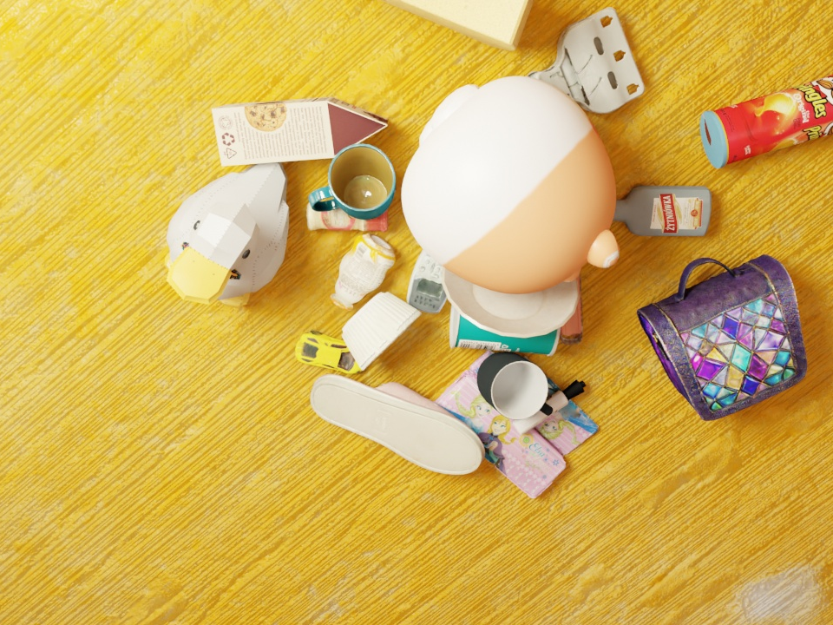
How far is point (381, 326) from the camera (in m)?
1.086
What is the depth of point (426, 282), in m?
1.126
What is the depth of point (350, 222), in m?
1.070
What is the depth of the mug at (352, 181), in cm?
102.2
